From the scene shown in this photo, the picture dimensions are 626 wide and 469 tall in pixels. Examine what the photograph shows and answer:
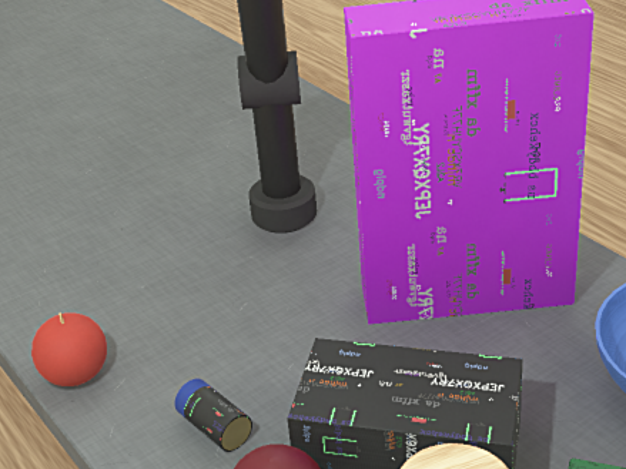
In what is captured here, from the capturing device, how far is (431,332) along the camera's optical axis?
3.231 ft

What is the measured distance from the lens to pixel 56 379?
3.069 feet

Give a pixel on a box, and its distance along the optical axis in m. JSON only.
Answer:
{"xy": [469, 150], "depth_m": 0.901}

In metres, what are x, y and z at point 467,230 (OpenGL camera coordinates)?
(0.131, 0.004, -0.947)

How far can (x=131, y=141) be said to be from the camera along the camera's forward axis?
4.281ft

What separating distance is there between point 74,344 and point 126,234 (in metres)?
0.238

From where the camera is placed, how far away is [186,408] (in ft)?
2.937

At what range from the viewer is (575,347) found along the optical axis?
3.137 feet

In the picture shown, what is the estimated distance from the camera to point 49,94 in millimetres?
1422

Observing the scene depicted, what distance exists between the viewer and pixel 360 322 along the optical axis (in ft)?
3.291

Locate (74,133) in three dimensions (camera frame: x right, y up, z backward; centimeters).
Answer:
(-28.9, 12.3, -133.3)

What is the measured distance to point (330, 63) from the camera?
2.935 m
